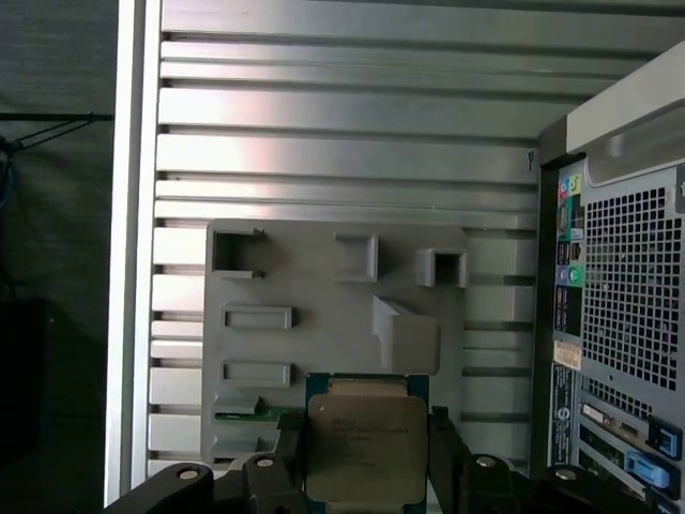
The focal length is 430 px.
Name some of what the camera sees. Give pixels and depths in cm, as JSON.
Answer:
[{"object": "cpu", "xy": [366, 444], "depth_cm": 14.9}]

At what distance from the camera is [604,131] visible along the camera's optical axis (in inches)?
10.47

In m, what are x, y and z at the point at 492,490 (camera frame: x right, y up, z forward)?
(0.035, -0.053, 0.097)

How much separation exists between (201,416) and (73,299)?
1070 mm

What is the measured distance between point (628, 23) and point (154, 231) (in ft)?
1.476

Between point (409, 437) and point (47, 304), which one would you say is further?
point (47, 304)

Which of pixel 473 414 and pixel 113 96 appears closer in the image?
pixel 473 414

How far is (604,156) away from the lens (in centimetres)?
29.2

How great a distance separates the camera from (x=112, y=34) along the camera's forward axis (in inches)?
48.13

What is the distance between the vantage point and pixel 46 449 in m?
1.198

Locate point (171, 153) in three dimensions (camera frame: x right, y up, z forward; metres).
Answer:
(-0.144, 0.092, 0.362)

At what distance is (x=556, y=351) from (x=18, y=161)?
145.2 centimetres

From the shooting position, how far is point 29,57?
122.4cm

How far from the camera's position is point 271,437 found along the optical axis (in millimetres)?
356

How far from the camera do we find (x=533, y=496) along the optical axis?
10.8 cm

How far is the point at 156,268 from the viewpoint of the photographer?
0.365 meters

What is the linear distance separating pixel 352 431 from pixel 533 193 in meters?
0.297

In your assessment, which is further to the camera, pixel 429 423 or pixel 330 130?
pixel 330 130
